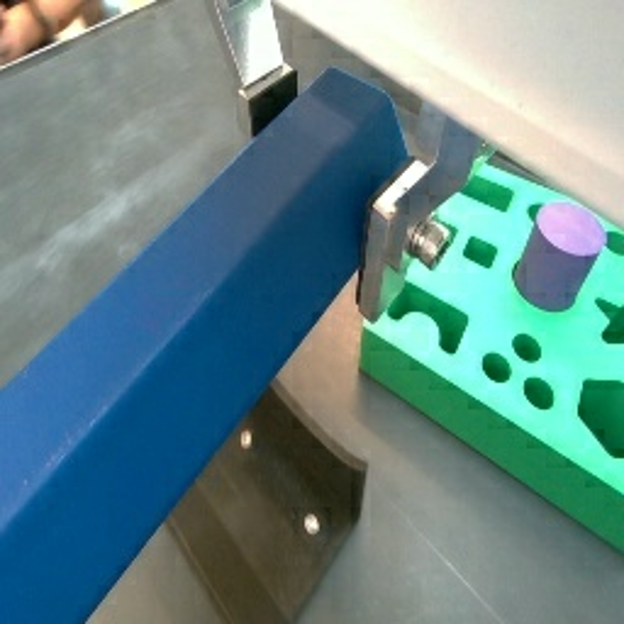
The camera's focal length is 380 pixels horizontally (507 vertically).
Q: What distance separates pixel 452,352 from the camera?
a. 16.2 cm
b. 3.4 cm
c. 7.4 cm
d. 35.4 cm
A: d
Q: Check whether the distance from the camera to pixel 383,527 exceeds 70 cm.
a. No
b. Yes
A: a
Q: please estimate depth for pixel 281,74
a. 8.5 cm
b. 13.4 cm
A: b
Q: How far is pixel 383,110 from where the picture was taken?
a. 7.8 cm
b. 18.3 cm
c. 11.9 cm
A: c
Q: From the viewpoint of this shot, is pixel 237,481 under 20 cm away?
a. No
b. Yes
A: a
